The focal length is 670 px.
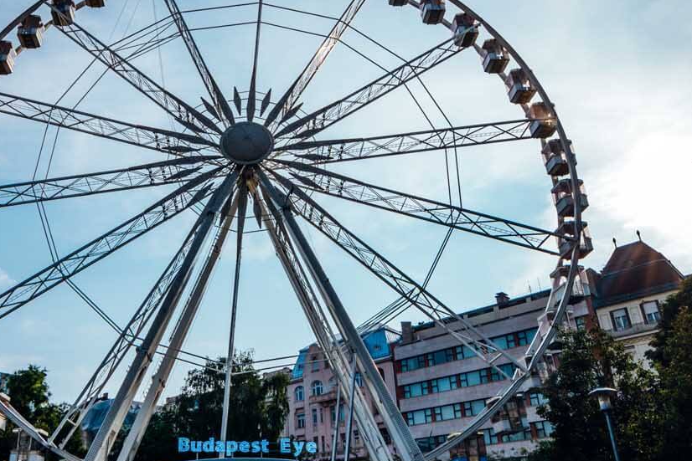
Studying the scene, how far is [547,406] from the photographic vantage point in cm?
3592

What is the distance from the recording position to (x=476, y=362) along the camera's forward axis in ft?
205

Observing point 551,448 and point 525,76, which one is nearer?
point 525,76

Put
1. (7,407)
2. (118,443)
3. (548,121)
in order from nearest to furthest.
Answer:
(7,407) → (548,121) → (118,443)

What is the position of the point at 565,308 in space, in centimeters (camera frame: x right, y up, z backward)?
(836, -303, -2777)

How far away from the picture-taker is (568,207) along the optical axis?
28529mm

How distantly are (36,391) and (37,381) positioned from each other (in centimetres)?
79

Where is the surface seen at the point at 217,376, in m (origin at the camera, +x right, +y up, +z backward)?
(-10.95, -12.25, -55.59)

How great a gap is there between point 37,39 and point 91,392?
46.0 feet

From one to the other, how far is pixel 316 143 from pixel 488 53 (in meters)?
8.30

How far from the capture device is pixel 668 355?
112 ft

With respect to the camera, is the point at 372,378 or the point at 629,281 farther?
the point at 629,281

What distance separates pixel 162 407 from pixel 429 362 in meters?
25.8

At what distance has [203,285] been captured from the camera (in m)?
25.8

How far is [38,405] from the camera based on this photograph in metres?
46.3

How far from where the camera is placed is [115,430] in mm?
23877

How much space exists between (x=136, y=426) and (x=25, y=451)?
438 centimetres

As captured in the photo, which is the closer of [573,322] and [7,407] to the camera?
[7,407]

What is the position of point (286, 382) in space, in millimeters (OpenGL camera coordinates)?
(-5420, -13261, -58404)

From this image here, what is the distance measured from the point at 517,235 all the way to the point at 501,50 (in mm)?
7868

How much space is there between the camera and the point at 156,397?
25.5 meters

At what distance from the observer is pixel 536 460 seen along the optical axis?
40048 millimetres

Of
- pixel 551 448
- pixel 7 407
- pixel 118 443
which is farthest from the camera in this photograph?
pixel 118 443
